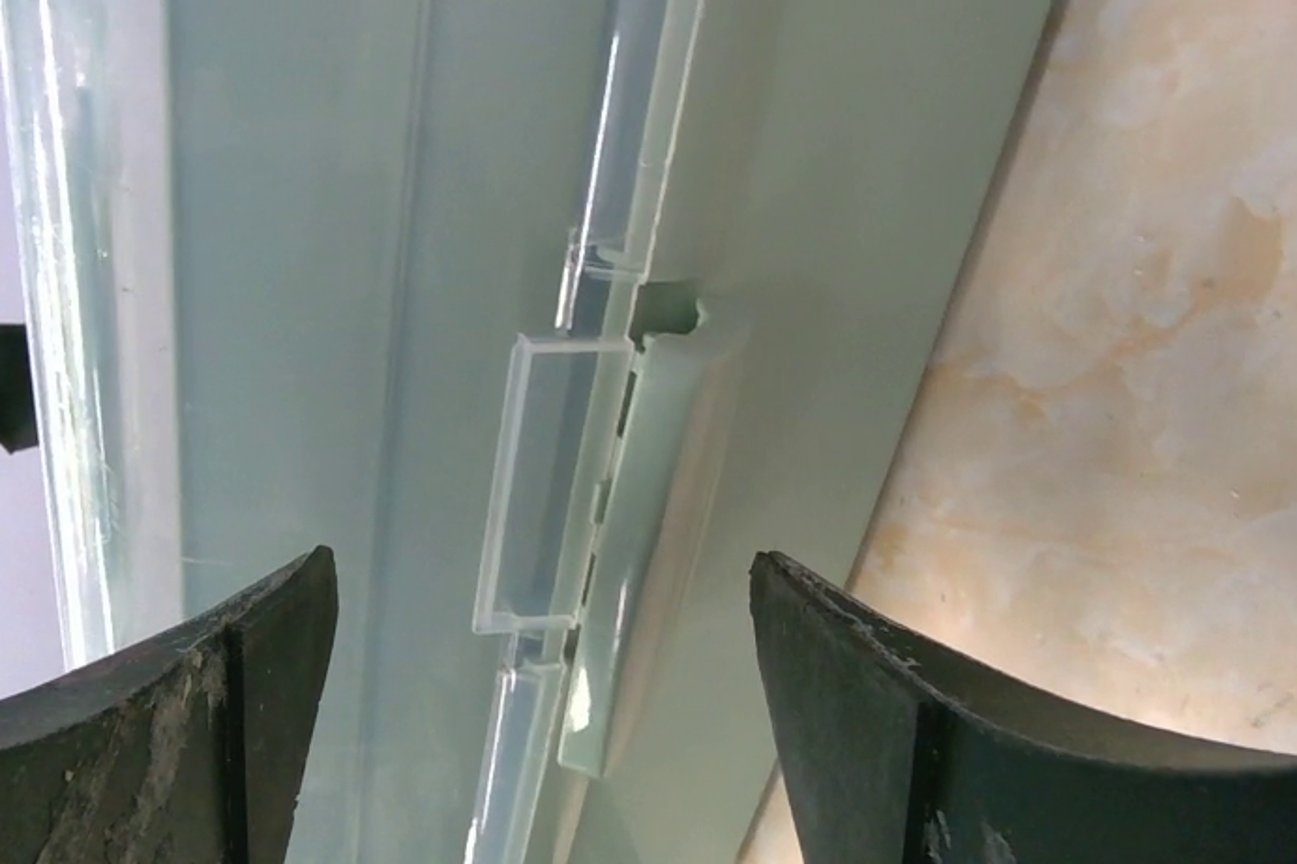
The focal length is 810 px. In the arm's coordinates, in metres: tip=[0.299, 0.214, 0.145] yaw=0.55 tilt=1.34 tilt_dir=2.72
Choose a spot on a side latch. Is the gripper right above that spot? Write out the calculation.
Side latch: at (548, 478)
Going straight down, the gripper lands at: (1027, 552)
Gap right in the picture ≈ -0.020 m
Gap up in the picture ≈ 0.017 m
Picture right, in the arm's axes = (cos(yaw), sin(yaw)) = (cos(0.55), sin(0.55)) = (0.853, 0.523)
Picture up, in the arm's axes = (-sin(yaw), cos(yaw)) = (-0.523, 0.853)
Move = gap right · picture right + gap up · picture up = -0.020 · (0.853, 0.523) + 0.017 · (-0.523, 0.853) = (-0.026, 0.004) m
New position = tip + move = (0.299, 0.214) + (-0.026, 0.004) = (0.273, 0.218) m
Distance to move = √((-0.026)² + 0.004²) = 0.026 m
Lined up (within 0.02 m)? 0.026 ≥ 0.02, so no
